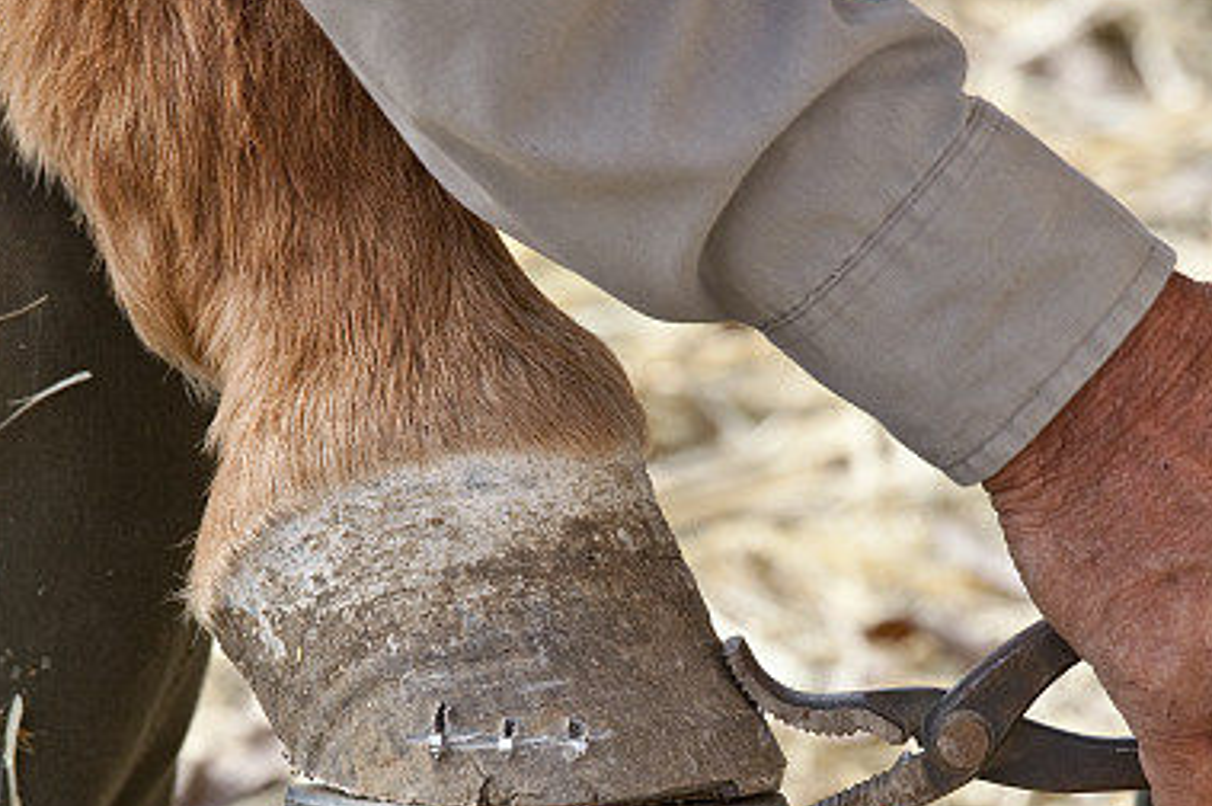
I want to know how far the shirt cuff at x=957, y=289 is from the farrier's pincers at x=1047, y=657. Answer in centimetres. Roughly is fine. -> 9 cm
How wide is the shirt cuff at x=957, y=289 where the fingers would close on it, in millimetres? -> 99 mm
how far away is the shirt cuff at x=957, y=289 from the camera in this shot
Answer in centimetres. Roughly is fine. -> 97 cm
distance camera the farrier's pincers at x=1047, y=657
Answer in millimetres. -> 1006 mm
